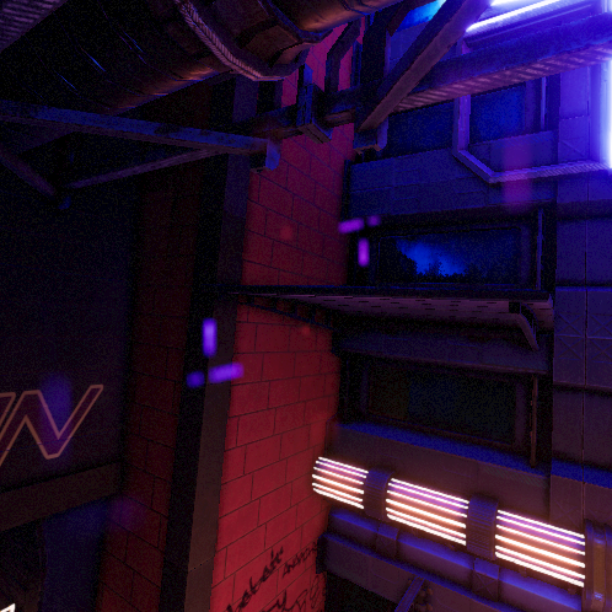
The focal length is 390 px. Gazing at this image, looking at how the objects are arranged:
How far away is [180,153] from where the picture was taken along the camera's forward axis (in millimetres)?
4209

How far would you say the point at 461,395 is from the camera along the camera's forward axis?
820cm

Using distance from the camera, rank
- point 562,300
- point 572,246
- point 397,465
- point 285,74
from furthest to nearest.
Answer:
point 397,465 → point 572,246 → point 562,300 → point 285,74

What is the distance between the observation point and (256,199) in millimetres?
6508

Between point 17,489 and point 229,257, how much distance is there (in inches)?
166

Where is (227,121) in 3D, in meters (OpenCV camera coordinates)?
(-1.17, -2.79, 5.75)

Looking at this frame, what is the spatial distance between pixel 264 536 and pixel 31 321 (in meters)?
5.25

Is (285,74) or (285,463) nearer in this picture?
(285,74)

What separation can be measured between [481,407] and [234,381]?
4.99m

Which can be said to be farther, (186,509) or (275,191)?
(275,191)

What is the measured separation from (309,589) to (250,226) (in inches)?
299

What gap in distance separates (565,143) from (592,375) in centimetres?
393

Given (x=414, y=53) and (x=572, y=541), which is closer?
(x=414, y=53)

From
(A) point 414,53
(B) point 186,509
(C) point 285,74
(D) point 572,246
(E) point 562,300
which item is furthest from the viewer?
(D) point 572,246

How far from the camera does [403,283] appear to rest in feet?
29.5

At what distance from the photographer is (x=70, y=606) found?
21.0 feet

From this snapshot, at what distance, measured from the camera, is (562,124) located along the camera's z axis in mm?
6825

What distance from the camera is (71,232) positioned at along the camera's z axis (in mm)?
6067

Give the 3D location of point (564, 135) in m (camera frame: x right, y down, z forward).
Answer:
(4.49, -2.97, 6.80)

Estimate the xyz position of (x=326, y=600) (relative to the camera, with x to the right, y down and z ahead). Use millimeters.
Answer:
(446, 6560, 9130)

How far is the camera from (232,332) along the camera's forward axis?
5.95 meters

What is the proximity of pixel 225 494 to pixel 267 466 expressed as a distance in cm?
105

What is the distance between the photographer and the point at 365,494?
7.72 meters
